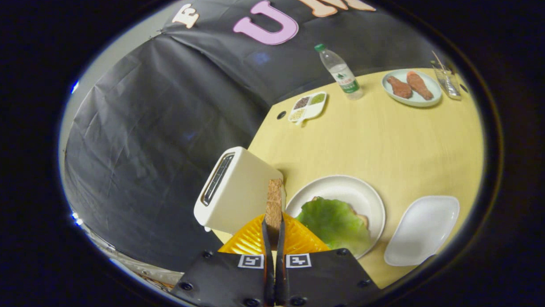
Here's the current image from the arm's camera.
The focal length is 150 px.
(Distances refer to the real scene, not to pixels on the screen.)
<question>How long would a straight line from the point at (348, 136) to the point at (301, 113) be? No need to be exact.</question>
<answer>~9in</answer>
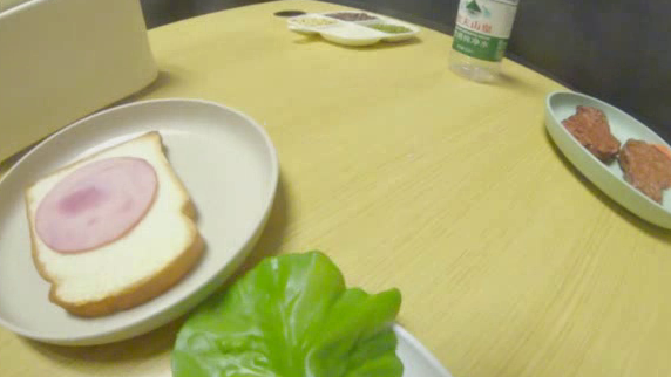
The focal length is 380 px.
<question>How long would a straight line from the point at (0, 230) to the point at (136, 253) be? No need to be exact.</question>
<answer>~5in</answer>
